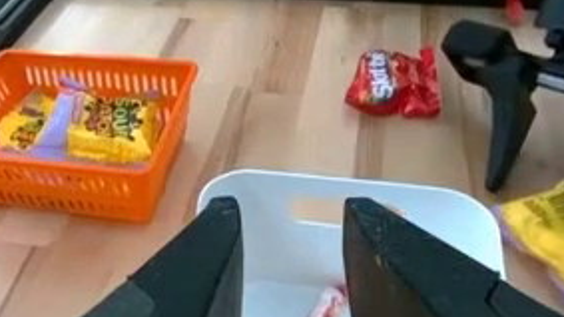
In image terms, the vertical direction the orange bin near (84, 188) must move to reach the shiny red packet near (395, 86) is up.
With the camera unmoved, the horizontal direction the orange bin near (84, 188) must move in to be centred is right.
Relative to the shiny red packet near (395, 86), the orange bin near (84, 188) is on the left in the image.
